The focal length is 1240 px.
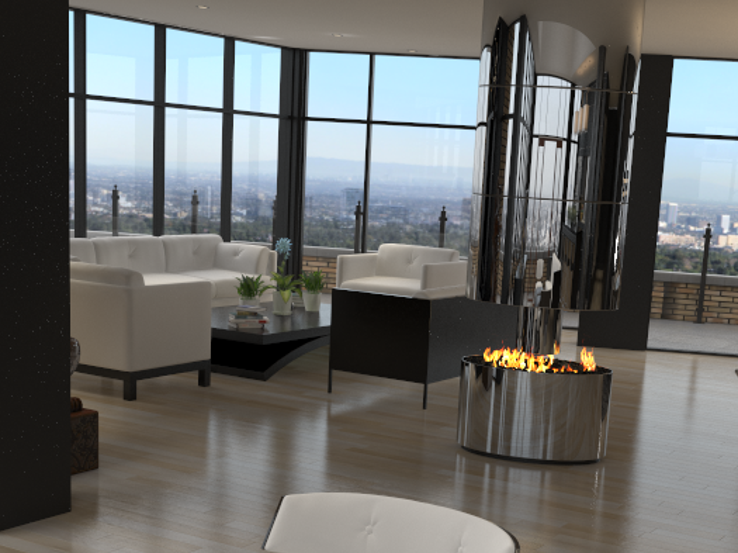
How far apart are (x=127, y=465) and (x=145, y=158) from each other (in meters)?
5.68

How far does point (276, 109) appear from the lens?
13347 mm

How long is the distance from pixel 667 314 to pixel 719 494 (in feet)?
18.1

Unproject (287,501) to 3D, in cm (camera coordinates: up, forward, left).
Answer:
(-65, 358, 24)

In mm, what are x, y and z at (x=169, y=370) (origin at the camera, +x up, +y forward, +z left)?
(-646, 8525, 1357)

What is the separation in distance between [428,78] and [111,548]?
351 inches

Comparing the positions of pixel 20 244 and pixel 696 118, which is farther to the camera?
pixel 696 118

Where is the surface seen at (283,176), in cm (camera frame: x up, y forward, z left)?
(104, 1355, 91)

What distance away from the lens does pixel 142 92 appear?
11.7m

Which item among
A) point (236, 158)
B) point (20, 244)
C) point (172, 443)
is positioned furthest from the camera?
point (236, 158)

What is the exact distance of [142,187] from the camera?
11.8 meters

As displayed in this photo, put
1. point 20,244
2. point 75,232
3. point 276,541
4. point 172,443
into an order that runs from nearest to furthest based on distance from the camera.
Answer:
1. point 276,541
2. point 20,244
3. point 172,443
4. point 75,232

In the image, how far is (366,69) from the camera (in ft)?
44.1

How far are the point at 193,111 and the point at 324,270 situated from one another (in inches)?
93.7

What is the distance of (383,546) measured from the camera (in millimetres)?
3560

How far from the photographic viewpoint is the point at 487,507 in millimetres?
6012

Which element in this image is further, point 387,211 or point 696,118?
point 387,211

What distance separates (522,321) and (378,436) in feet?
3.79

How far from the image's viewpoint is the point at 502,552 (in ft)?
10.5

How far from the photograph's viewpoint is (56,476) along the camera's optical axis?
556 centimetres

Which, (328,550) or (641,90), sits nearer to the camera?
(328,550)

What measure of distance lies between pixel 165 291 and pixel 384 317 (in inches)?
58.3

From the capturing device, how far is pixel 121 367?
8234 millimetres
